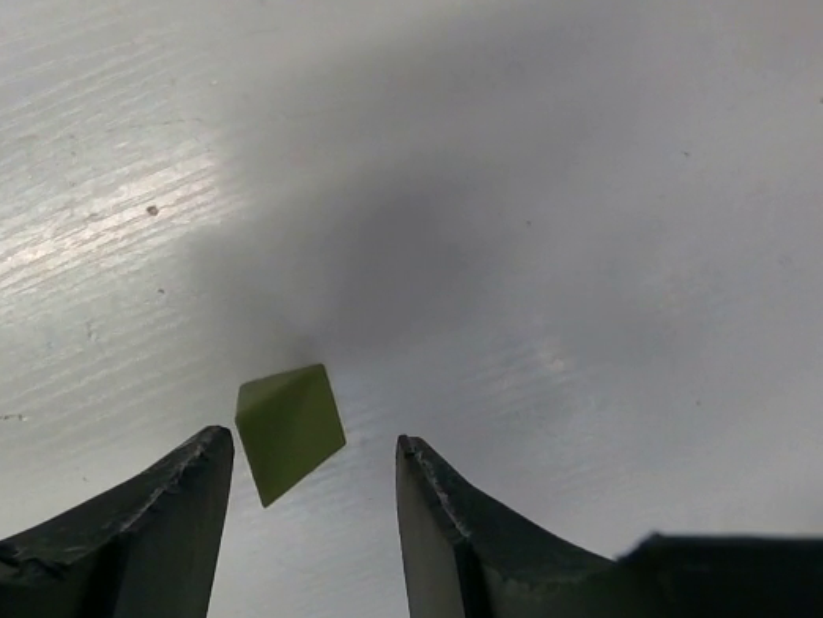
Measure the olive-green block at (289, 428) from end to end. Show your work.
True size ≈ 3.2 cm
Edges: (274, 375), (304, 476)
Size in pixels = √((304 - 274)² + (476 - 375)²) = 105 px
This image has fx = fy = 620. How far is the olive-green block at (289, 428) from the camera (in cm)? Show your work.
Distance = focal length · true size / size in pixels = 620 · 3.2 / 105 = 18.9 cm
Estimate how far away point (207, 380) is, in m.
0.191
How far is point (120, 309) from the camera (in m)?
0.182
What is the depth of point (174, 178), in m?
0.173
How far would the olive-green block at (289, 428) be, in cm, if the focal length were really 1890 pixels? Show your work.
Distance = focal length · true size / size in pixels = 1890 · 3.2 / 105 = 57.6 cm
